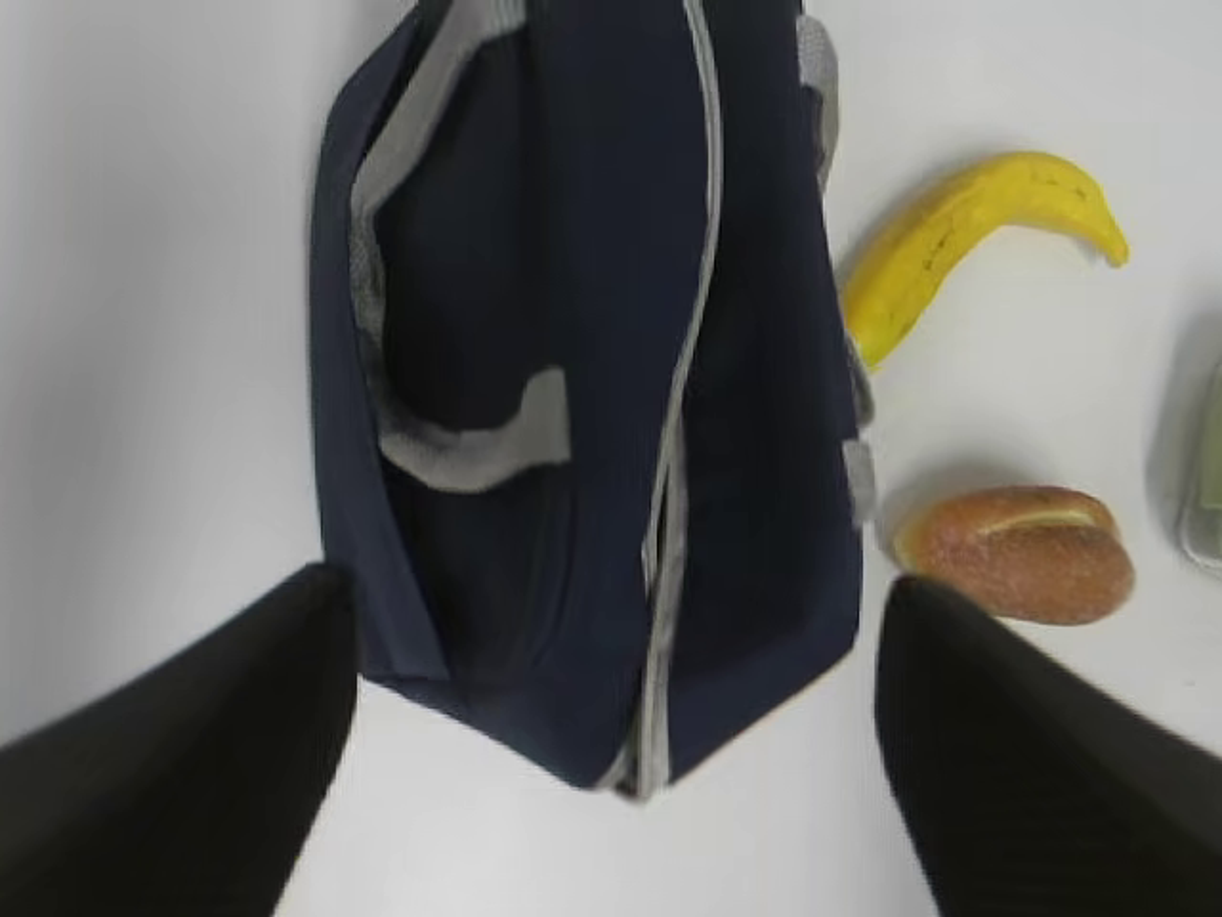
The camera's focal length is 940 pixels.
will need to grip the bread, how wide is it
=> approximately 6 cm
Range to the grey handle strap seen at (405, 138)?
=> approximately 28 cm
How far would I have to move to get from the grey handle strap seen at (405, 138) to the banana seen at (1028, 190) in a straight line?
=> approximately 33 cm
